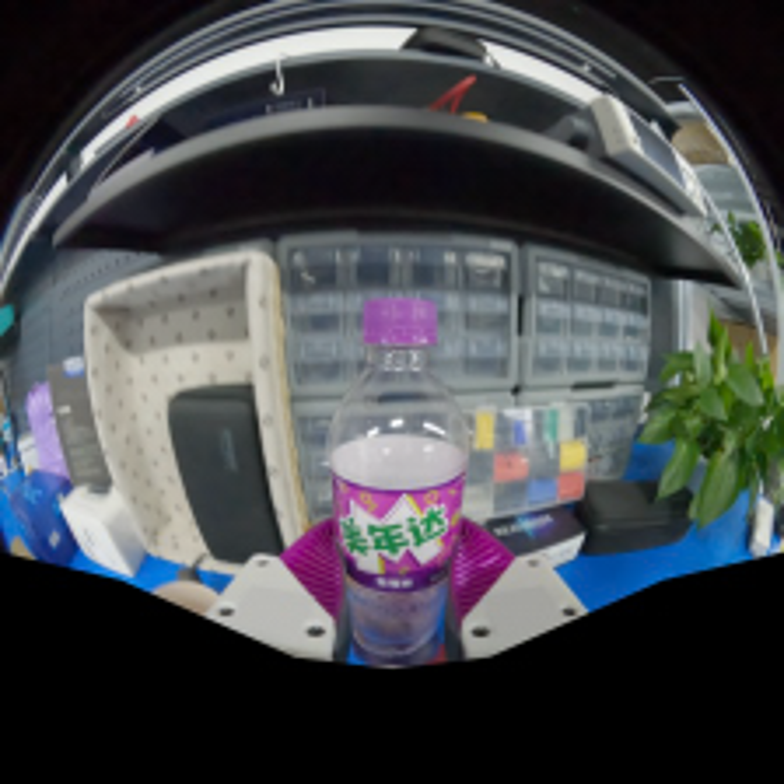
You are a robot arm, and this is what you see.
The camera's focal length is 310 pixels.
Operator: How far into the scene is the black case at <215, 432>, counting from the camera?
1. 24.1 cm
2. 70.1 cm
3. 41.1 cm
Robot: 1
